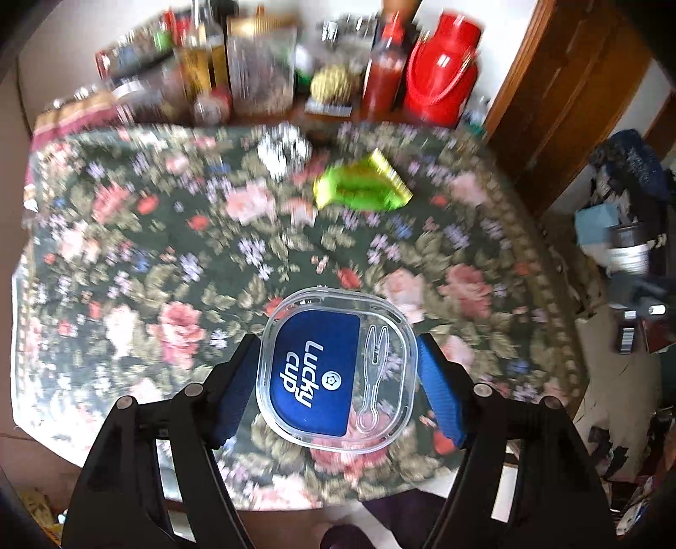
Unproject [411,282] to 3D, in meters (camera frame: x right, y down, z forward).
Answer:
(0.064, 0.009, 0.220)

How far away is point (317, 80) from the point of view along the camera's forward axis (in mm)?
305

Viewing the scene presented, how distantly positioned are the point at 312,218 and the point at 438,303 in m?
0.14

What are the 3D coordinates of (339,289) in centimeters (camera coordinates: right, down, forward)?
(0.0, 1.4, 21.0)

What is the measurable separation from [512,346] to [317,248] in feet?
0.68

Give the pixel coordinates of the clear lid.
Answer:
(335, 368)

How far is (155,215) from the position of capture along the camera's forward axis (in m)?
0.23

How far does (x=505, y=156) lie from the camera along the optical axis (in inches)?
54.66

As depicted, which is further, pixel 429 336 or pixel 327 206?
pixel 327 206

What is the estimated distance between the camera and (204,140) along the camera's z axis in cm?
28.4

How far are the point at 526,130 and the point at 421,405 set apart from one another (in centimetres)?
176.9

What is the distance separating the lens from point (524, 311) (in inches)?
8.55

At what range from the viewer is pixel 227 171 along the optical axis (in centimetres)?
26.3

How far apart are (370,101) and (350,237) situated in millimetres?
271

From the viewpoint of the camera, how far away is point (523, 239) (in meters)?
0.26

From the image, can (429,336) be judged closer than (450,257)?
Yes

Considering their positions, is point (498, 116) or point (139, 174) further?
point (498, 116)

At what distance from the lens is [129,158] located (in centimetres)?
24.0
